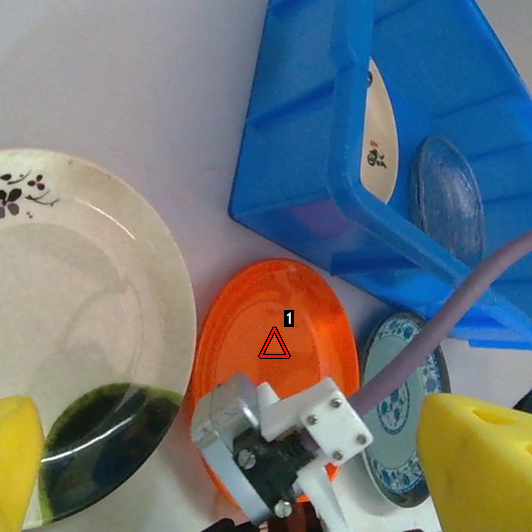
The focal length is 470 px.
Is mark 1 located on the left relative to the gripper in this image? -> No.
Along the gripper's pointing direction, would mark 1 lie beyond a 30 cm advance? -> No.
